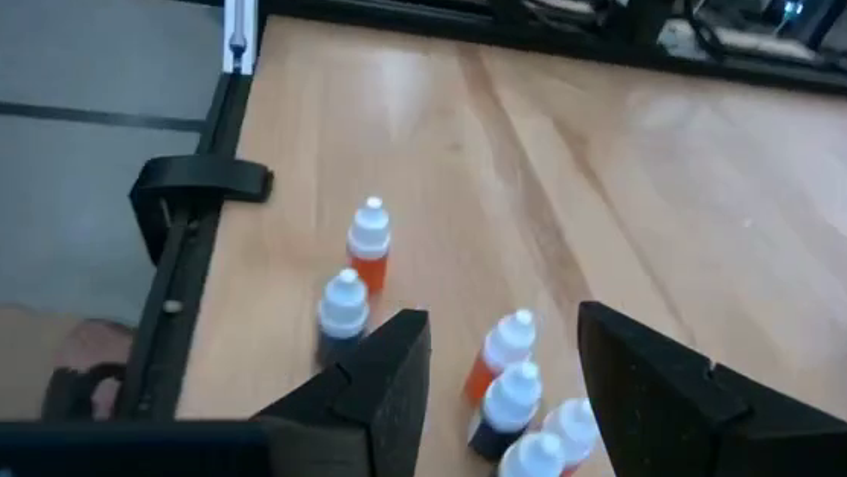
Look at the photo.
Distance between end-effector fingertips and the cap at (341, 310) in millimetres?

80mm.

Does the direction the gripper faces take it within 30mm of the small white-capped bottle at (511, 339)? True or false?

False.

Tool tip moves 100mm along its heading. Still short of the small white-capped bottle at (511, 339) afterwards? True or false?

False.

